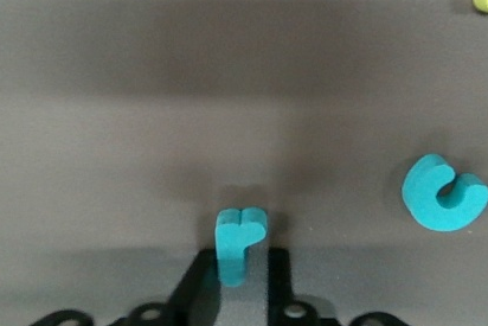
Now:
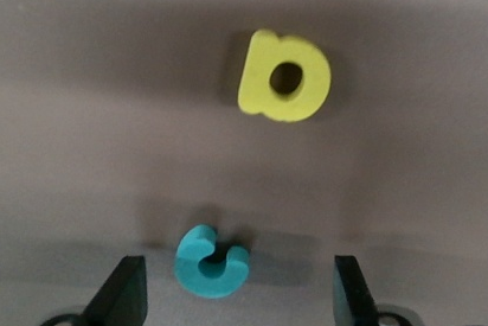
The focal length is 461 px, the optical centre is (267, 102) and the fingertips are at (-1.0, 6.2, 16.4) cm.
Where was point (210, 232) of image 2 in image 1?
[442, 160]
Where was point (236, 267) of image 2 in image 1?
[476, 191]
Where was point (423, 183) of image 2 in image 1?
out of view
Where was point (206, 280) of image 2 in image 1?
[445, 210]
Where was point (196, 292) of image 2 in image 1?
[433, 226]
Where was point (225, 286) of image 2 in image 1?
[465, 215]
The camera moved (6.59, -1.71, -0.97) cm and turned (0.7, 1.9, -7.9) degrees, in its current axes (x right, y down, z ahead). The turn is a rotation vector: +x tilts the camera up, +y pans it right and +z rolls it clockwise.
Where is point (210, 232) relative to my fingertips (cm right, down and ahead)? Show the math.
In image 1: (442, 160)
Lens distortion: small
Without the rotation = (442, 160) rotated by (-0.7, -1.9, 7.9) degrees = (415, 187)
Shift in x = 415 - 210 = 205 px
Pixels from centre = 415 - 267 = 148 px
Depth = (focal length * move right - pixels from centre * move ahead) / shift = (461 * 6.59 - 148 * (-0.97)) / 205 = (3037.99 - (-143.56)) / 205 = 3181.55 / 205 = 15.5 cm
Right of the camera = (x - centre x) * depth / focal length = (210 - 267) * 15.5 / 461 = -1.9 cm
Down from the camera = (y - centre y) * depth / focal length = (232 - 102) * 15.5 / 461 = 4.4 cm
From the fingertips = (right, down, depth) - fingertips = (-1.9, 4.4, 15.5) - (-1.0, 6.2, 16.4) = (-0.9, -1.8, -0.9) cm
If I closed now, would that point be between the fingertips? no
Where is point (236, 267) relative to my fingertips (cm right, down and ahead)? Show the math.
In image 1: (476, 191)
Lens distortion: small
Without the rotation = (476, 191) rotated by (-0.7, -1.9, 7.9) degrees = (444, 222)
Shift in x = 444 - 236 = 208 px
Pixels from centre = 444 - 267 = 177 px
Depth = (focal length * move right - pixels from centre * move ahead) / shift = (461 * 6.59 - 177 * (-0.97)) / 208 = (3037.99 - (-171.69)) / 208 = 3209.68 / 208 = 15.4 cm
Right of the camera = (x - centre x) * depth / focal length = (236 - 267) * 15.4 / 461 = -1.0 cm
Down from the camera = (y - centre y) * depth / focal length = (267 - 102) * 15.4 / 461 = 5.5 cm
From the fingertips = (right, down, depth) - fingertips = (-1.0, 5.5, 15.4) - (-1.0, 6.2, 16.4) = (0.0, -0.7, -1.0) cm
If I closed now, would that point be between the fingertips? yes
